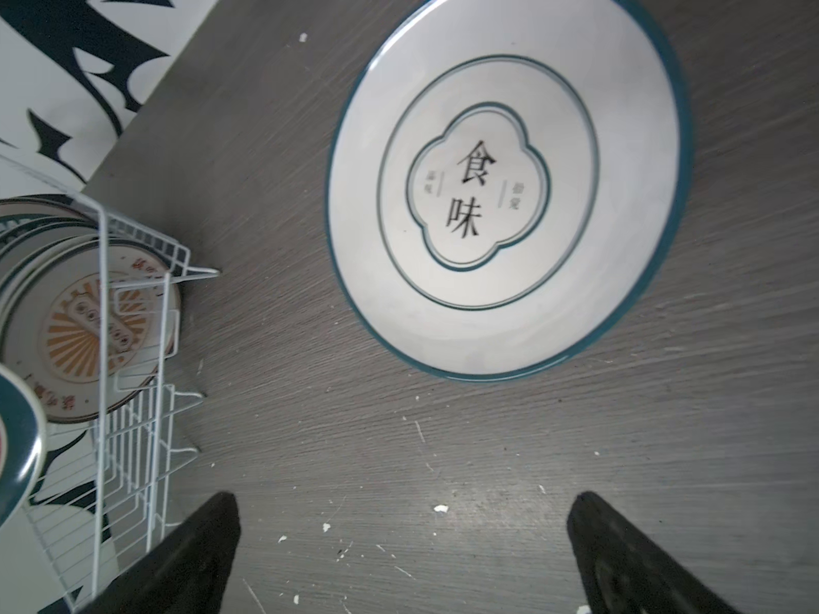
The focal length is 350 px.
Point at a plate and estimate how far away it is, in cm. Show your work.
Pixel: (512, 155)
Edge pixels: (327, 190), (687, 190)
Apparent size = 687 - 327 = 360 px
Actual size: about 20.7 cm
Distance from the camera = focal length * actual size / apparent size = 350 * 20.7 / 360 = 20.1 cm
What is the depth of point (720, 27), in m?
0.167
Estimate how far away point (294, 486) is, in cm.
35.8
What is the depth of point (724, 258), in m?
0.173
